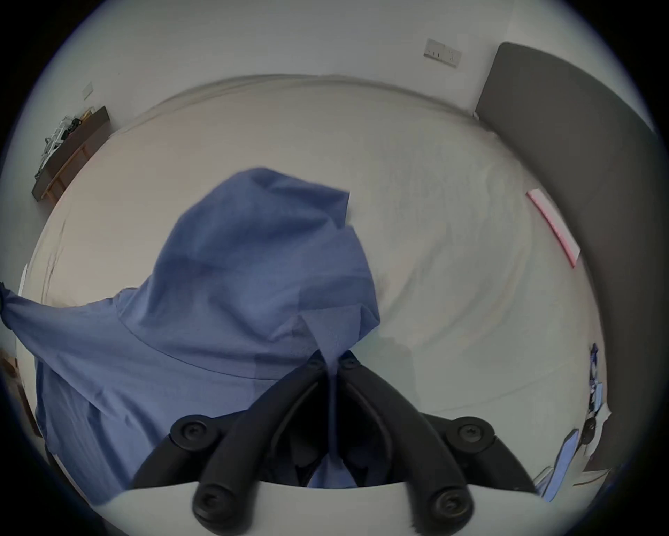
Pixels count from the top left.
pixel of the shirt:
(235, 289)
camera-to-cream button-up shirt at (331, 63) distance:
Cream button-up shirt not found.
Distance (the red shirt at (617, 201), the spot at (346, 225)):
No red shirt in this image.
